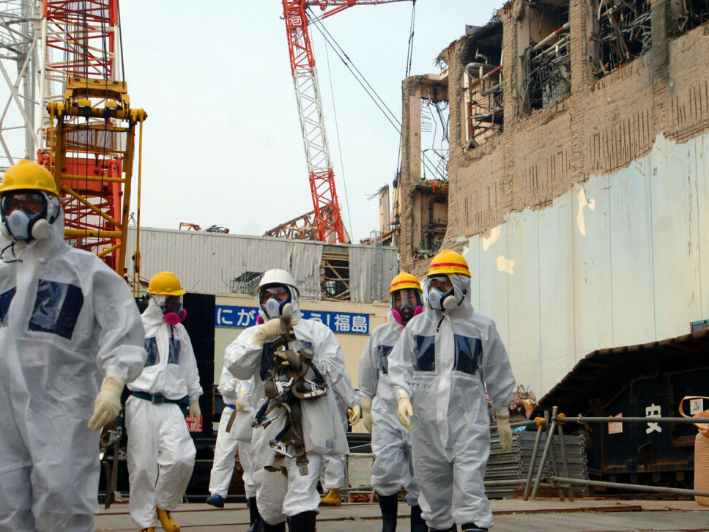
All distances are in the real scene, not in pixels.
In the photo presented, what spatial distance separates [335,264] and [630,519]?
1246 inches

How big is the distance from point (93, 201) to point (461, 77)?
15.9 metres

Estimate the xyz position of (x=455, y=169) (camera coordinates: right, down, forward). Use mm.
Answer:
(4253, -4035, 38927)

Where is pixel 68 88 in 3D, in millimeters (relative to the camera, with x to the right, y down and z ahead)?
(-6338, -3939, 20991)

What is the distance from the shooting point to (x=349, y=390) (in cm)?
634

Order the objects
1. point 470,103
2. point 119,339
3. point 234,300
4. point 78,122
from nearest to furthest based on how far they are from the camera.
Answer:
point 119,339 → point 78,122 → point 234,300 → point 470,103

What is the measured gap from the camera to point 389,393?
788cm

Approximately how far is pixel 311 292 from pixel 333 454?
111 ft

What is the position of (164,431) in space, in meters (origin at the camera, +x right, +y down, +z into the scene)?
(-1.56, 1.36, 7.67)

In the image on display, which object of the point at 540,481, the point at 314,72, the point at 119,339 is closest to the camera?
the point at 119,339

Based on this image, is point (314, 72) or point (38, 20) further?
point (314, 72)

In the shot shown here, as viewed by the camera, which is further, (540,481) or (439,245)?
(439,245)

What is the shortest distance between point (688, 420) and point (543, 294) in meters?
22.6

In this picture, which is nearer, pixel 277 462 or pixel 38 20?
pixel 277 462

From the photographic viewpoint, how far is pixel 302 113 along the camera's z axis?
57859 mm

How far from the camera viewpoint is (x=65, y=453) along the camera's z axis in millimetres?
4333

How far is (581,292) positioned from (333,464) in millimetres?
23345

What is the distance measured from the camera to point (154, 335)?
8.00 m

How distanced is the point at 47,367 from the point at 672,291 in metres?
22.9

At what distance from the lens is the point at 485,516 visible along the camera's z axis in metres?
5.22

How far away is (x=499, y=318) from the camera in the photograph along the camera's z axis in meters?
34.3

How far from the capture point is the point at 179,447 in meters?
7.61

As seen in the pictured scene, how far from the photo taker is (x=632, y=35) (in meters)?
29.6
